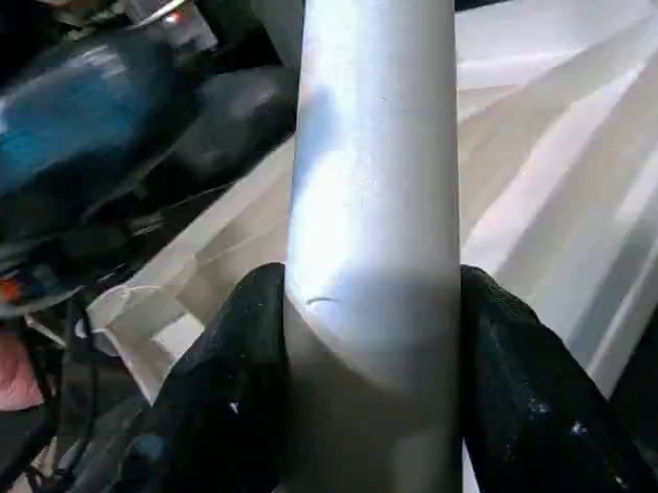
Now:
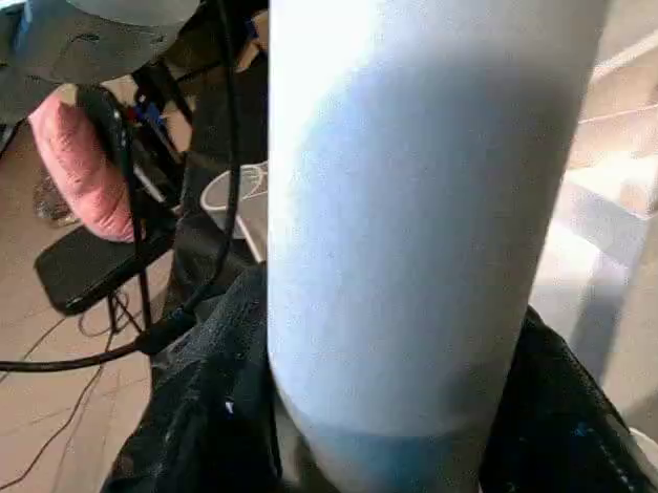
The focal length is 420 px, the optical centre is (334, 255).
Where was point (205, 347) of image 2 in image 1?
on the gripper
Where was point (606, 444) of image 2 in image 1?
on the gripper
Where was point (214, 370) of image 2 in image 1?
on the gripper
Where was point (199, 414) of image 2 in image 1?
on the gripper
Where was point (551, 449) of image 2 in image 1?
on the gripper
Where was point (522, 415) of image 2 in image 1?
on the gripper
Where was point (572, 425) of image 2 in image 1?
on the gripper
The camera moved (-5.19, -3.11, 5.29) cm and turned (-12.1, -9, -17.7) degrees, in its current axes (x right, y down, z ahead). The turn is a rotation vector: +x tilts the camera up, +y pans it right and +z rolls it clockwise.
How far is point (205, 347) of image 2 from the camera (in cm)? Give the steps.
Match in image 1: it moves with the camera, so can't triangulate
Depth ≈ 7.0 cm
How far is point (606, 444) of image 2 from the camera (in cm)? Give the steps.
Match in image 1: it moves with the camera, so can't triangulate
Depth ≈ 5.8 cm
